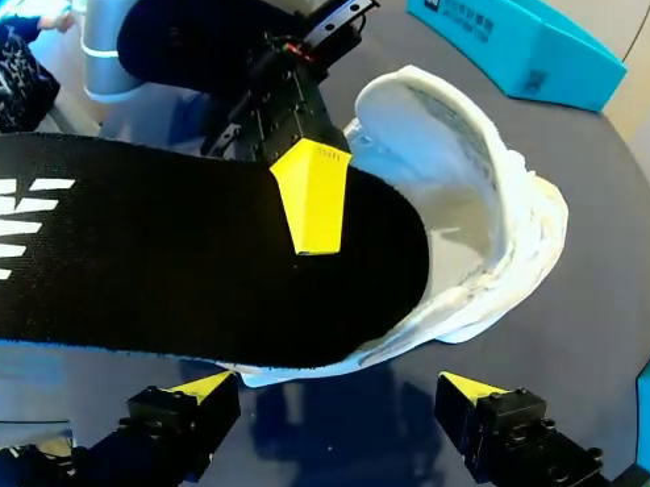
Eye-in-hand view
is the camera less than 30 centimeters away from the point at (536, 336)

Yep

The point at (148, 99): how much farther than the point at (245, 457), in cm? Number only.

20.6

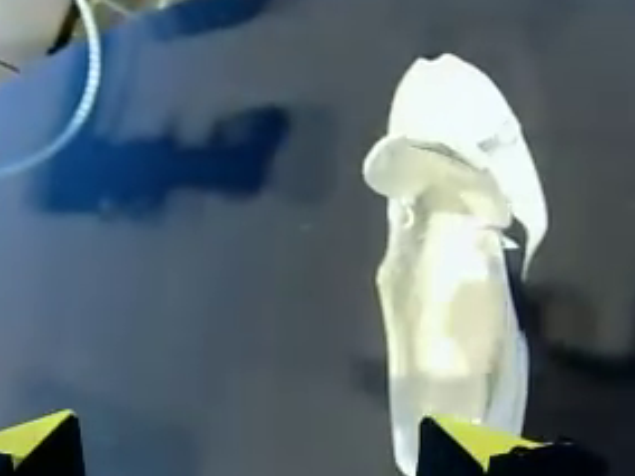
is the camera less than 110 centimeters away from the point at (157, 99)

Yep

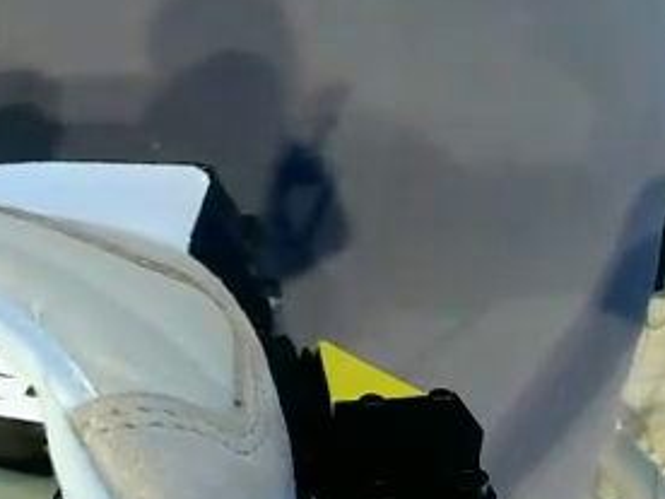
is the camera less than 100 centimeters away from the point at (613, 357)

Yep

